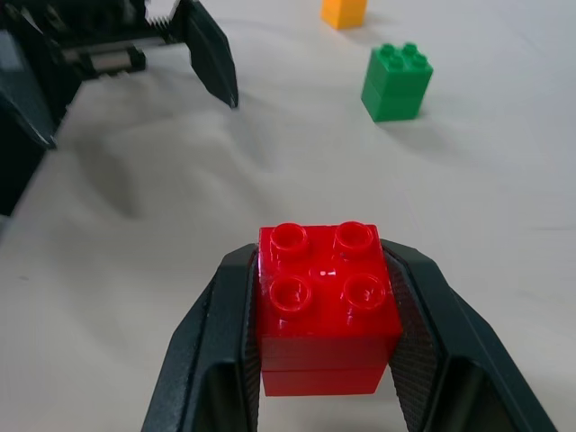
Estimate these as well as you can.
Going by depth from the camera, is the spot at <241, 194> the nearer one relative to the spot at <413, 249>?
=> No.
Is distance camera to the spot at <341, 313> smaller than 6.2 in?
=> Yes.
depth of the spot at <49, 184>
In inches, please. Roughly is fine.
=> 7 in.
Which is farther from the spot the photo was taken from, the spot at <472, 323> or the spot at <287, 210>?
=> The spot at <287, 210>.
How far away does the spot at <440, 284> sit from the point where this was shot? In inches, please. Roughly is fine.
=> 3 in.
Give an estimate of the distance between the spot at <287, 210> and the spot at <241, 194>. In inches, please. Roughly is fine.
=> 1 in.
